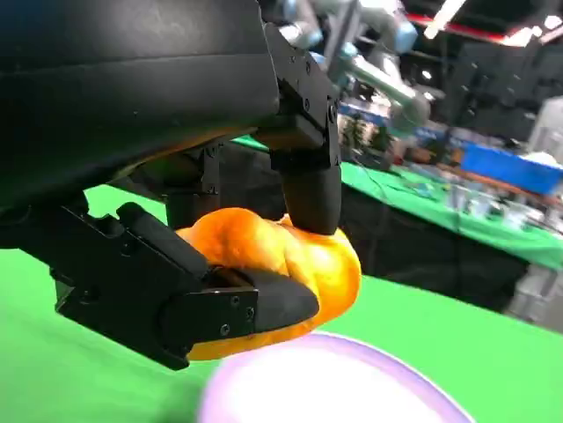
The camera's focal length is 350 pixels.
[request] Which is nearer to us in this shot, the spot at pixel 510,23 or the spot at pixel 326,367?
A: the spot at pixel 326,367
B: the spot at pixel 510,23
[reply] A: the spot at pixel 326,367
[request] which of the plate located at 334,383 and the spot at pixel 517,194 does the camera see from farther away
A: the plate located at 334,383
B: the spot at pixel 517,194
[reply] B: the spot at pixel 517,194
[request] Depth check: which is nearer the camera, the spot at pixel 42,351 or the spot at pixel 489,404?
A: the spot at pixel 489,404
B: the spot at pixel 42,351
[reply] B: the spot at pixel 42,351
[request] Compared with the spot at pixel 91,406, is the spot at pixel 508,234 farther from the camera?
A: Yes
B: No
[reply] A: Yes
